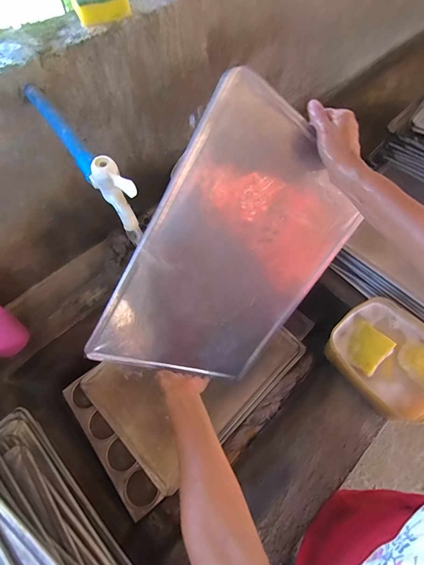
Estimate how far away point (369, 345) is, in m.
0.564
